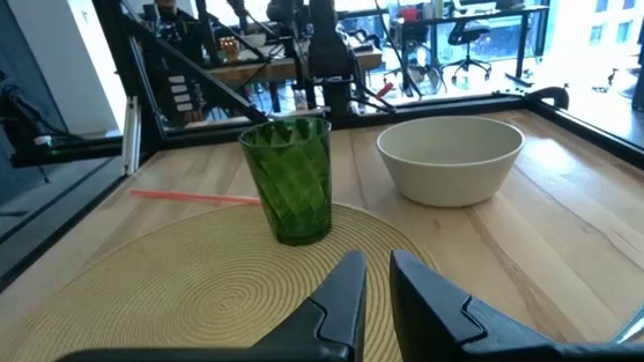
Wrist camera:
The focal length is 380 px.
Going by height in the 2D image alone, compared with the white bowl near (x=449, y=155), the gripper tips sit lower.
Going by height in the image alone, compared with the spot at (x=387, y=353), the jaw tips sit higher.
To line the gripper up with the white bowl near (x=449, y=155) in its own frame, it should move 126 millimeters to the right and 62 millimeters down.
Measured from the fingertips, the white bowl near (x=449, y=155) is 436 millimeters away.
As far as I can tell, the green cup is 345 millimeters from the camera.
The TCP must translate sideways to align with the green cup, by 60 millimeters to the left.
